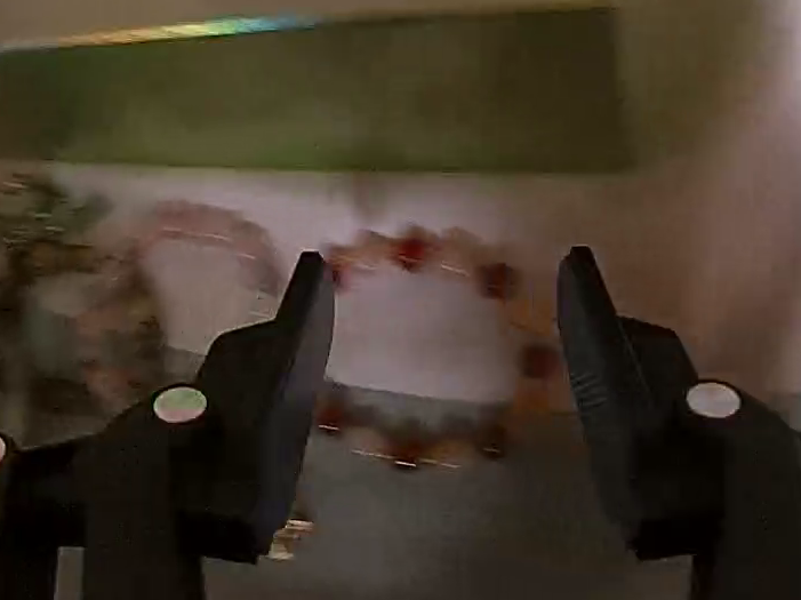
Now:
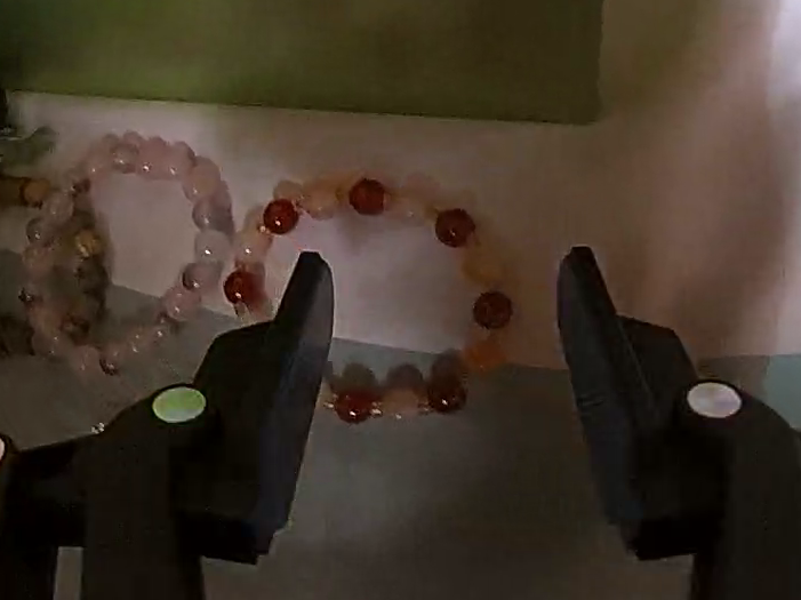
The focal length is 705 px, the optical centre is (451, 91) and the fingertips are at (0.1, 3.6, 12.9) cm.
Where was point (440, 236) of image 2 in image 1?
[483, 289]
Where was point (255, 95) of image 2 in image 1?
[296, 160]
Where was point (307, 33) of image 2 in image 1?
[341, 100]
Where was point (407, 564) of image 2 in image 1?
out of view
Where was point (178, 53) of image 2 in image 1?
[218, 123]
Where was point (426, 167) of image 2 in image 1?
[466, 222]
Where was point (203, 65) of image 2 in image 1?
[243, 134]
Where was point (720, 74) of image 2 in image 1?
[751, 110]
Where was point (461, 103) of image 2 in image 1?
[497, 163]
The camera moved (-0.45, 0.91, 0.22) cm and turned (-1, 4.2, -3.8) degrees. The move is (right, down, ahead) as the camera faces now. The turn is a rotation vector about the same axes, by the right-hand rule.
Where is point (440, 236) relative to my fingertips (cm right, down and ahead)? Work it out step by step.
Match in image 1: (483, 289)
Lens distortion: small
Corrected for the turn = (483, 289) rotated by (1, -4.2, 3.8) degrees = (419, 276)
Disparity in y = 276 - 236 = 40 px
Pixels from centre = 276 - 91 = 185 px
Depth = (focal length × move down - pixels from centre × move ahead) / disparity = (705 × 0.91 - 185 × 0.22) / 40 = (641.55 - 40.7) / 40 = 600.85 / 40 = 15.0 cm
Right of the camera = (x - centre x) × depth / focal length = (440 - 451) × 15.0 / 705 = -0.2 cm
Down from the camera = (y - centre y) × depth / focal length = (236 - 91) × 15.0 / 705 = 3.1 cm
Offset = (right, down, depth) - fingertips = (-0.2, 3.1, 15.0) - (0.1, 3.6, 12.9) = (-0.3, -0.5, 2.1) cm
Would the fingertips close on that exact spot? no
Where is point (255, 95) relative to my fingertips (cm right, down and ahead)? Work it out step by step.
Match in image 1: (296, 160)
Lens distortion: small
Corrected for the turn = (296, 160) rotated by (1, -4.2, 3.8) degrees = (237, 136)
Disparity in y = 136 - 95 = 41 px
Pixels from centre = 136 - 91 = 45 px
Depth = (focal length × move down - pixels from centre × move ahead) / disparity = (705 × 0.91 - 45 × 0.22) / 41 = (641.55 - 9.9) / 41 = 631.65 / 41 = 15.4 cm
Right of the camera = (x - centre x) × depth / focal length = (255 - 451) × 15.4 / 705 = -4.3 cm
Down from the camera = (y - centre y) × depth / focal length = (95 - 91) × 15.4 / 705 = 0.1 cm
Offset = (right, down, depth) - fingertips = (-4.3, 0.1, 15.4) - (0.1, 3.6, 12.9) = (-4.4, -3.5, 2.5) cm
Would the fingertips close on that exact spot? no
